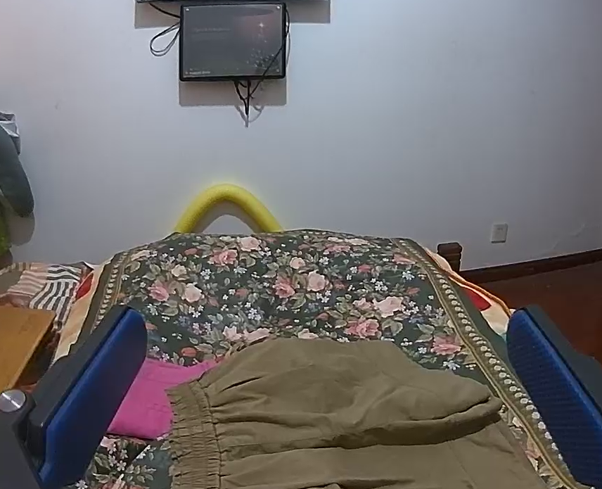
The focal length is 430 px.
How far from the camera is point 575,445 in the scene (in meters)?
0.071

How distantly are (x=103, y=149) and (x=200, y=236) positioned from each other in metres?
0.856

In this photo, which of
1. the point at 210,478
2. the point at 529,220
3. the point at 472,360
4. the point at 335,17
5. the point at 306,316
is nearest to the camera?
the point at 210,478

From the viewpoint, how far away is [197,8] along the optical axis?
54.35 inches

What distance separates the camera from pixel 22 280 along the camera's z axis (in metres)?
1.025

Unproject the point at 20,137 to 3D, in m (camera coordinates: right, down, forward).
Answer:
(-1.208, -0.408, 1.521)

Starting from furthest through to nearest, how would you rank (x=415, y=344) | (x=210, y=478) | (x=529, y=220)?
(x=529, y=220), (x=415, y=344), (x=210, y=478)

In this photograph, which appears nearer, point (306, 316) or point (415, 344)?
point (415, 344)

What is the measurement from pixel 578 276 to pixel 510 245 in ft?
1.587

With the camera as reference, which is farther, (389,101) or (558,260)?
(558,260)

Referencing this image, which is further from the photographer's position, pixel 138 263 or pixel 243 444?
pixel 138 263

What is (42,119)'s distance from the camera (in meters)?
1.512

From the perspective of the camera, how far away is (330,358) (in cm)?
61.4

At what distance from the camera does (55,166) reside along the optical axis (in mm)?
1589

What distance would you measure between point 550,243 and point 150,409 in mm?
2169

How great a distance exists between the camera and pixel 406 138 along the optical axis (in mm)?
1744

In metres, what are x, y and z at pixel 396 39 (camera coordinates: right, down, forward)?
(0.389, -0.827, 1.588)

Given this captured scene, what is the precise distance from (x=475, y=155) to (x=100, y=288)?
5.342ft

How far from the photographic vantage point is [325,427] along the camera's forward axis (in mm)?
465

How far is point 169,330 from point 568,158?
6.757ft

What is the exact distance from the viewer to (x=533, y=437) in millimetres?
430

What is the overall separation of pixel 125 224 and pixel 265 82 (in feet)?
2.704

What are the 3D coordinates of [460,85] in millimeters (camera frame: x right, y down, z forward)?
(694, -678, 1691)
